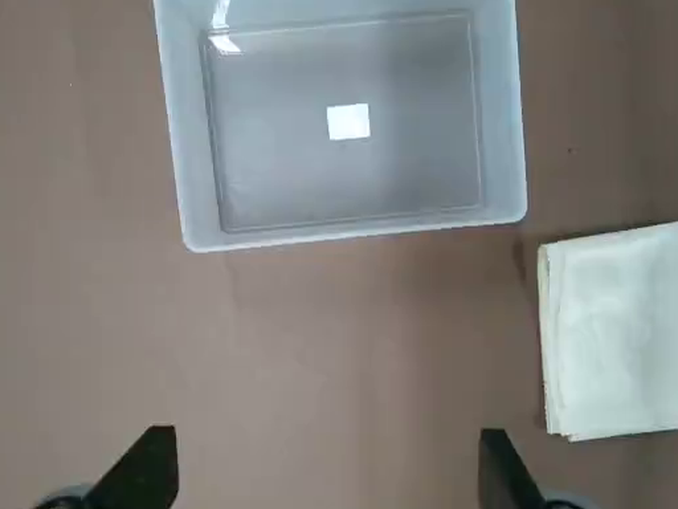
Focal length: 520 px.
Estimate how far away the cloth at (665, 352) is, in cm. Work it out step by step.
Real size ≈ 23.9 cm
Edge pixels: (655, 227), (672, 428)
Apparent size = sqrt((672 - 655)^2 + (428 - 227)^2) = 202 px
Depth = focal length * real size / apparent size = 520 * 23.9 / 202 = 61.5 cm
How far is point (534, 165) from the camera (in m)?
0.580
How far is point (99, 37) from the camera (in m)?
0.552
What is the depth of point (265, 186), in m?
0.576
